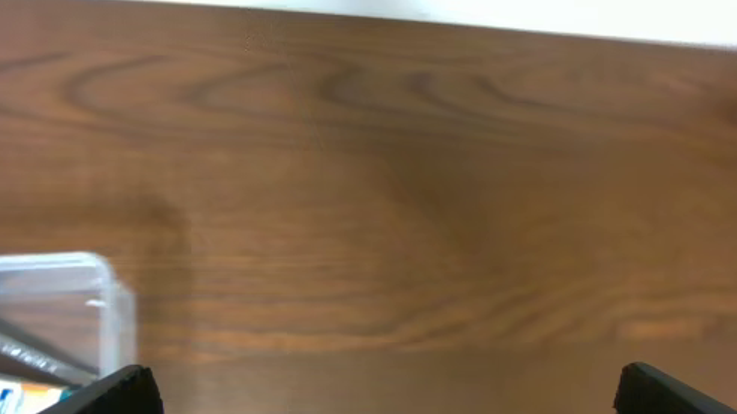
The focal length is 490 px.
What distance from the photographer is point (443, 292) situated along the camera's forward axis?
455mm

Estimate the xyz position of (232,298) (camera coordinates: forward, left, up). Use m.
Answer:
(0.424, 0.119, -0.080)

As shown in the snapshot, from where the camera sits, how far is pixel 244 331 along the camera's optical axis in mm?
417

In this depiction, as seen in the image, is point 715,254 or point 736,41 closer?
point 715,254

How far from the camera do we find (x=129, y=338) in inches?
15.80

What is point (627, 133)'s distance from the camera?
0.55m

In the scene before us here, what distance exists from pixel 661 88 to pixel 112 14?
2.002ft

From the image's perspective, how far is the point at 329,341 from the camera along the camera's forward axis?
16.74 inches

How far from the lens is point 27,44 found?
46.7 cm

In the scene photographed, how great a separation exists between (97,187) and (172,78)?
0.13m

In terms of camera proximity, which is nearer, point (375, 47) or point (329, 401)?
point (329, 401)

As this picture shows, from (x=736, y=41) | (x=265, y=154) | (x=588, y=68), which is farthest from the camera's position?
(x=736, y=41)

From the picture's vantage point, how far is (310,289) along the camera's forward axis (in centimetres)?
43.7

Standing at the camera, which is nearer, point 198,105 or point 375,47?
point 198,105

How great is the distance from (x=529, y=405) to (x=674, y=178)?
309 millimetres

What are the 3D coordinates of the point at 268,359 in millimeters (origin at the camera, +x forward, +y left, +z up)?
(413, 86, -131)

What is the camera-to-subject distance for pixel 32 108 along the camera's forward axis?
17.68 inches

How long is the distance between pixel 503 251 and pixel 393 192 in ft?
0.41

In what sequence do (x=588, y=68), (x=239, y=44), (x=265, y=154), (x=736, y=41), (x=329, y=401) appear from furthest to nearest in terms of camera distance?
(x=736, y=41) > (x=588, y=68) > (x=239, y=44) > (x=265, y=154) > (x=329, y=401)

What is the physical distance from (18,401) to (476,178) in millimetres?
429

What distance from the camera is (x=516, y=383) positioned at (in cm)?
43.8

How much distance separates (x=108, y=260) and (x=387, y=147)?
27.6 centimetres

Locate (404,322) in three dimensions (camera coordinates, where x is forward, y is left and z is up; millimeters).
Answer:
(441, -33, -106)
